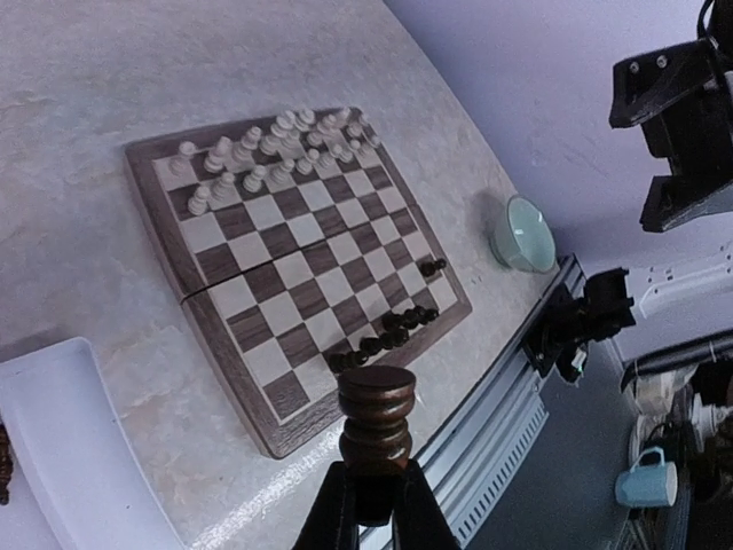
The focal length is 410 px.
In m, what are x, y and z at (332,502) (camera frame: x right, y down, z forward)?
(-0.007, 0.045, 0.072)

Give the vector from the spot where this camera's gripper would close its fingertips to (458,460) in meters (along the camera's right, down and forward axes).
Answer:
(0.100, 0.155, 0.318)

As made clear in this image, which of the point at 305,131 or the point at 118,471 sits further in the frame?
the point at 305,131

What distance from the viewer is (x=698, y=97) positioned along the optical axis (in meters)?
0.15

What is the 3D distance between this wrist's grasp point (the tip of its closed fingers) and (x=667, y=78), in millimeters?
229

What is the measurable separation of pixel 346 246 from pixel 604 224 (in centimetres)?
56.3

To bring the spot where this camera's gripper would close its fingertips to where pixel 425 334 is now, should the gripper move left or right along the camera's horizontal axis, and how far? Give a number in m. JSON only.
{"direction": "right", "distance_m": 0.058}

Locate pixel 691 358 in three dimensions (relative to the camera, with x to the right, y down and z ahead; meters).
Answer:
(0.641, 0.164, 0.613)

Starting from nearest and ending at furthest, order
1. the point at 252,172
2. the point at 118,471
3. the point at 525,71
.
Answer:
the point at 118,471, the point at 252,172, the point at 525,71

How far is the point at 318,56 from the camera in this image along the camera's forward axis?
1.665 feet

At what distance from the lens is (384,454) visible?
81 millimetres

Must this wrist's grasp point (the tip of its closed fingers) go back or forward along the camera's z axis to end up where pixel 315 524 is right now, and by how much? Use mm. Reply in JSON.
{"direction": "back", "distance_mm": 29}

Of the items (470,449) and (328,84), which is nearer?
(470,449)

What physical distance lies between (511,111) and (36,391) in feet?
2.70

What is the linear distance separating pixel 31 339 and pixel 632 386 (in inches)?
39.11

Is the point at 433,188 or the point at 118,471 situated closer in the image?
the point at 118,471

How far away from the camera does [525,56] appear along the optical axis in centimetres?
64.1

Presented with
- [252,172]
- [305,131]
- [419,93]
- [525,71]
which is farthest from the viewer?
[525,71]

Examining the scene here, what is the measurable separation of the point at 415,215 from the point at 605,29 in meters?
0.50

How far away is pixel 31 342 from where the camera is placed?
22.5 cm

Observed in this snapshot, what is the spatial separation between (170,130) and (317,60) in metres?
0.25

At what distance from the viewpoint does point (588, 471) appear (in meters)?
0.55

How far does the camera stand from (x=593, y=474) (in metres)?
0.56

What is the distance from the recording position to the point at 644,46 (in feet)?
1.60

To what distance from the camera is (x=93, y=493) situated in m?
0.21

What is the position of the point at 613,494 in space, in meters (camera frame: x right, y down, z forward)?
(0.457, 0.408, 0.581)

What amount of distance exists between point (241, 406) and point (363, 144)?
0.31m
